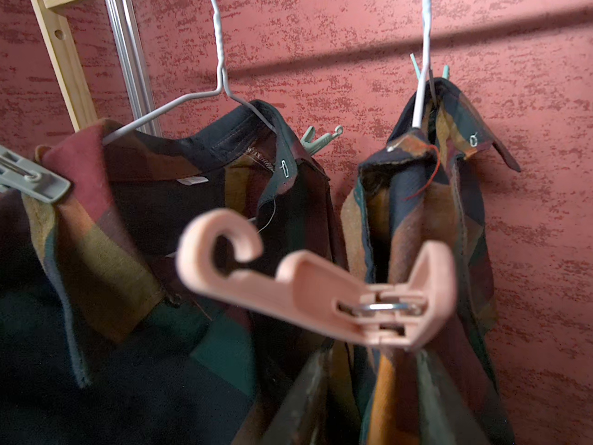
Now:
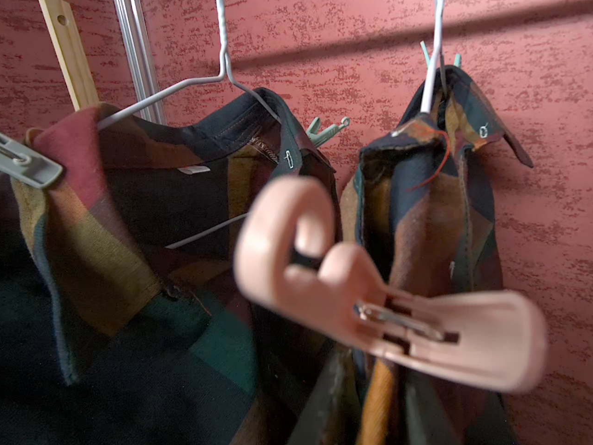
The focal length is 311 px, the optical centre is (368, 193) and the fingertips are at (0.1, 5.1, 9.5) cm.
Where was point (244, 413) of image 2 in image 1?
[244, 415]
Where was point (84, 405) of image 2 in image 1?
[92, 409]
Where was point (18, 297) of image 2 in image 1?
[28, 308]
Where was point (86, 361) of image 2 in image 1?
[97, 365]
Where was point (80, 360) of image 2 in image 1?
[92, 364]
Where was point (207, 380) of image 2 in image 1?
[207, 384]
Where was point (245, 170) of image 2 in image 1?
[241, 179]
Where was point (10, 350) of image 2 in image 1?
[21, 357]
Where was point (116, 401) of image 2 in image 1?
[122, 404]
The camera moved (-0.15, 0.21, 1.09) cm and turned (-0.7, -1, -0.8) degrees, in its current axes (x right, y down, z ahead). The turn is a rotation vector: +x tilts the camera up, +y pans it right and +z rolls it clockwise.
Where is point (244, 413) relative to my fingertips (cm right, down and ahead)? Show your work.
Same point in image 1: (244, 415)
Lens distortion: small
Corrected for the turn = (244, 415) rotated by (0.7, 1, 0.8) degrees = (248, 406)
Shift in y = 406 − 413 = -7 px, too small to triangulate
Estimated depth ≈ 20.8 cm
Right of the camera ≈ -8.3 cm
Down from the camera ≈ 13.7 cm
From the fingertips = (right, down, depth) − fingertips = (-8.3, 13.7, 20.8) − (0.1, 5.1, 9.5) = (-8.4, 8.6, 11.3) cm
Is that point where the fingertips would close? no
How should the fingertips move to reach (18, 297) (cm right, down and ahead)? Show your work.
Same point in image 1: (28, 308)
Lens distortion: small
Corrected for the turn = (28, 308) rotated by (0.7, 1, 0.8) degrees = (40, 297)
Shift in x = 40 − 18 = 22 px
Pixels from centre = 40 − 368 = -328 px
Depth = (focal length × move right − pixels from centre × move ahead) ÷ shift = (311 × (-0.15) − (-328) × 1.09) ÷ 22 = (-46.65 − (-357.52)) ÷ 22 = 310.87 ÷ 22 = 14.1 cm
Right of the camera ≈ -15.9 cm
Down from the camera ≈ 4.4 cm
From the fingertips = (right, down, depth) − fingertips = (-15.9, 4.4, 14.1) − (0.1, 5.1, 9.5) = (-16.0, -0.7, 4.6) cm
Is that point where the fingertips would close? no
